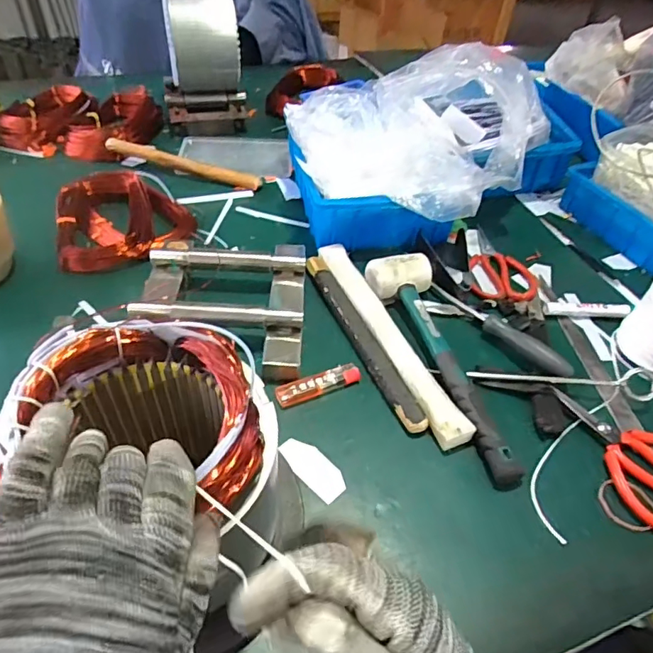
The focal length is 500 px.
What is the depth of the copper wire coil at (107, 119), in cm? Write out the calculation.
Opposite edges: (66, 156), (157, 104)
True size: about 17.5 cm
Size in pixels = sqrt((157 - 66)^2 + (156 - 104)^2) = 105 px
Distance from the camera = focal length * true size / size in pixels = 500 * 17.5 / 105 = 83.3 cm
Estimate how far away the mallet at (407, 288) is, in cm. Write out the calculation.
Opposite edges: (378, 258), (520, 484)
True size: about 27.3 cm
Size in pixels = sqrt((520 - 378)^2 + (484 - 258)^2) = 267 px
Distance from the camera = focal length * true size / size in pixels = 500 * 27.3 / 267 = 51.1 cm
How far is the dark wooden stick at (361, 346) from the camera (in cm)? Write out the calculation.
Opposite edges: (308, 257), (421, 433)
True size: about 22.6 cm
Size in pixels = sqrt((421 - 308)^2 + (433 - 257)^2) = 209 px
Distance from the camera = focal length * true size / size in pixels = 500 * 22.6 / 209 = 54.1 cm
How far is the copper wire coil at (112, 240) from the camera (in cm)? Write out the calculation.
Opposite edges: (55, 223), (197, 223)
True size: about 18.3 cm
Size in pixels = 197 - 55 = 142 px
Distance from the camera = focal length * true size / size in pixels = 500 * 18.3 / 142 = 64.4 cm
